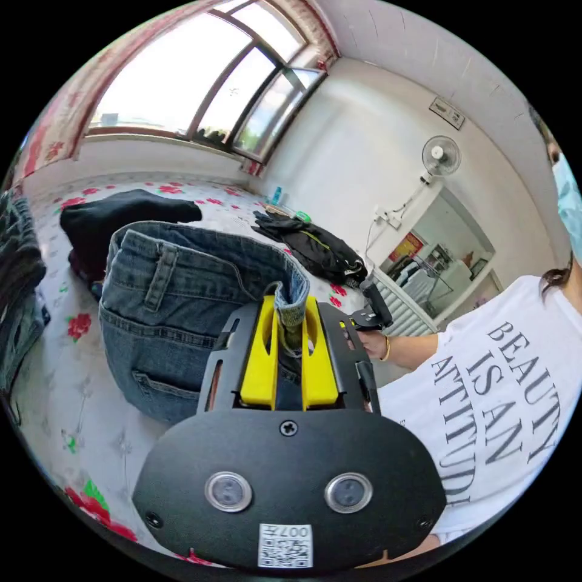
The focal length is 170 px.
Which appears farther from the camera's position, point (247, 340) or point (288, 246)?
point (288, 246)

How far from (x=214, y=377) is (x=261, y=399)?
0.080ft

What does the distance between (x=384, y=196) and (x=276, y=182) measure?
1.308 meters

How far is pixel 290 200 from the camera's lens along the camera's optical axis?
191.7 centimetres

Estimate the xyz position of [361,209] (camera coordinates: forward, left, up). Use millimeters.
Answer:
(1667, -757, 961)

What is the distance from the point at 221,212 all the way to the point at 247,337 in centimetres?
117.9

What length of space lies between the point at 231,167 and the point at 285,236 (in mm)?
1365

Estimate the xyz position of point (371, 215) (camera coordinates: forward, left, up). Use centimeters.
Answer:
(164.9, -87.5, 89.1)

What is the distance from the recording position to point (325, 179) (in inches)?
65.66

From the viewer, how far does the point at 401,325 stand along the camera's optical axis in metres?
1.974

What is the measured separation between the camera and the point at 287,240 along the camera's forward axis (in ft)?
3.602

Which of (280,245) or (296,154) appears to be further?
(296,154)

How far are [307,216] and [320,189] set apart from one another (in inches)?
14.26

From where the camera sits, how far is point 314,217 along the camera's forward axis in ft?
6.232

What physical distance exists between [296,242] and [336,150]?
1.423 m

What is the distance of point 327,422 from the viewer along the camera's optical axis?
0.047 meters

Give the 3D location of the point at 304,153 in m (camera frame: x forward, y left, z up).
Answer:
(1.598, -0.140, 1.687)

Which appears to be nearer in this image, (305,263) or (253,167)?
(305,263)

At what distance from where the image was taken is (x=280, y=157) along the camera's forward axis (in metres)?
1.713

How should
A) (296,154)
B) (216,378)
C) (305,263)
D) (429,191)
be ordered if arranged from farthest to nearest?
(296,154), (429,191), (305,263), (216,378)

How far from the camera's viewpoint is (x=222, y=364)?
0.071 metres

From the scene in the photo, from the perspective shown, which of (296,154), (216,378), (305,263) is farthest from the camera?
(296,154)

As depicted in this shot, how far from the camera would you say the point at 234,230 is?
2.943ft
